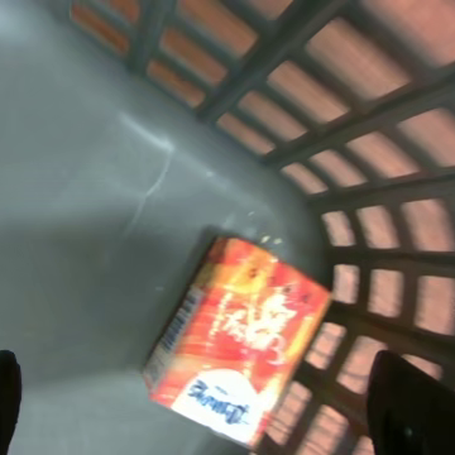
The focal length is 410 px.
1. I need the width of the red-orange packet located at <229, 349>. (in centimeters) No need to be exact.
About 5 centimeters.
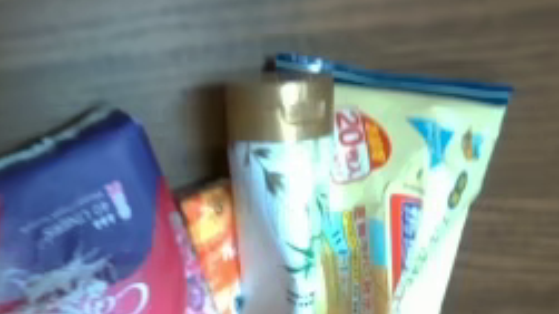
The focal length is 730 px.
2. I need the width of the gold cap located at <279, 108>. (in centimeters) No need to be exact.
About 3 centimeters.
